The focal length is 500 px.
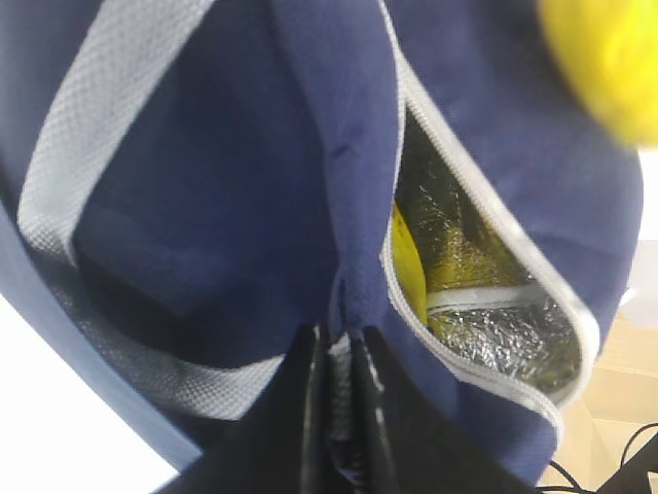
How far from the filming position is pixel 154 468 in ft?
0.846

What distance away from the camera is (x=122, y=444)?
253 millimetres

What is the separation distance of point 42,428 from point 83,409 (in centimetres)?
1.9

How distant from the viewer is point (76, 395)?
0.246 meters

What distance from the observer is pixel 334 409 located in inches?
3.95

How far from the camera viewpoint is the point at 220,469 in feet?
0.211

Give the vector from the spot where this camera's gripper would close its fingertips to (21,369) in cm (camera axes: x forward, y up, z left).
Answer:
(11.7, -3.3, 14.6)

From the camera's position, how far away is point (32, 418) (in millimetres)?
238

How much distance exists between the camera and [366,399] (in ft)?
0.293

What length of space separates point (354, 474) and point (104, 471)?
0.201 meters

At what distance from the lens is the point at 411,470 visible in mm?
65

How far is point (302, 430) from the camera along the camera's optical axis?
75mm

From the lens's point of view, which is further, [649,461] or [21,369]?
[649,461]

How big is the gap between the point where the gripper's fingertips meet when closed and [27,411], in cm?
19.2

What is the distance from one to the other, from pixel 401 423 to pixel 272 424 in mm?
19

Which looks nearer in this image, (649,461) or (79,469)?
(79,469)

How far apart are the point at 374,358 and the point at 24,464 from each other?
0.219 metres

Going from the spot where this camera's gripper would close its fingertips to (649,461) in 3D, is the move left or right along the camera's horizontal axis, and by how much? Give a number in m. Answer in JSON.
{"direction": "right", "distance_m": 0.333}

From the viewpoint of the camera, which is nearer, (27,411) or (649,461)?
(27,411)

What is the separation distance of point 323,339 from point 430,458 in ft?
0.139

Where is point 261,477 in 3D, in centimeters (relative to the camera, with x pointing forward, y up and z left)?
(6.3, -3.0, 0.8)

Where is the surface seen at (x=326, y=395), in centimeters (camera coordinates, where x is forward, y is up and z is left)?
(10.0, -3.3, 0.1)

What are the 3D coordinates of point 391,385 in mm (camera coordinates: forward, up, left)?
(89, -27, -11)
